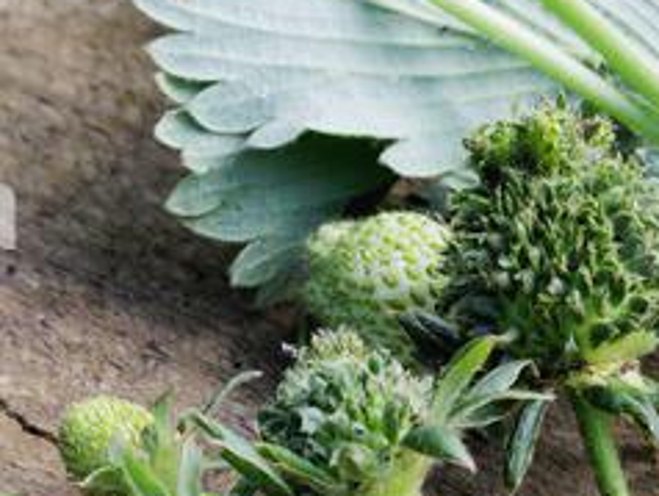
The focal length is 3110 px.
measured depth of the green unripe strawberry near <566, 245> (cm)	27.4
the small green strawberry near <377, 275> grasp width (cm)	1.4
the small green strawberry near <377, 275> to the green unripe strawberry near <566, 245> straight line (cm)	2.5
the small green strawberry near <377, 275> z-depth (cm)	29.3
